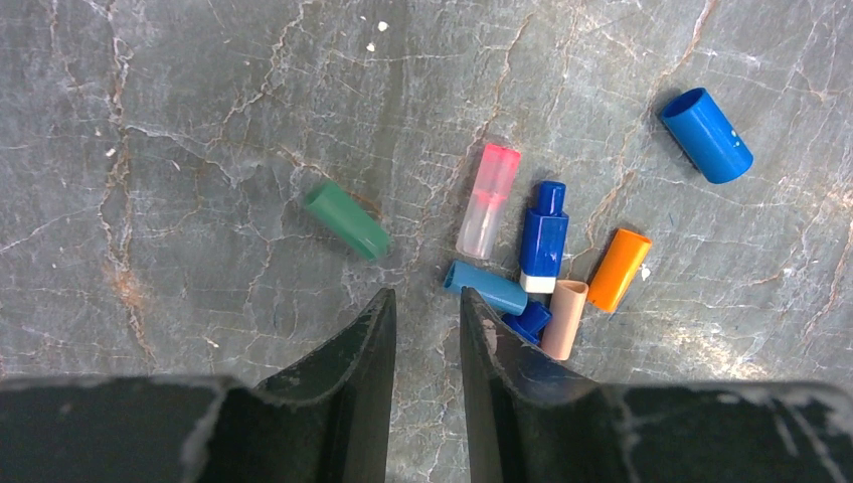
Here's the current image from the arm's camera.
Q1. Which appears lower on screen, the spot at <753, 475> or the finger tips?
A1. the spot at <753, 475>

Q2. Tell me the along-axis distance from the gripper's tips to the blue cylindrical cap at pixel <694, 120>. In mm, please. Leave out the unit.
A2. 36

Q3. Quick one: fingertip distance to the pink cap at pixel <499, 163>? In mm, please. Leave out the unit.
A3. 51

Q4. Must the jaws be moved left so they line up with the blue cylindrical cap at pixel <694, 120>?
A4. no

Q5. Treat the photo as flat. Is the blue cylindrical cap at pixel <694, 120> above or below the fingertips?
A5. above

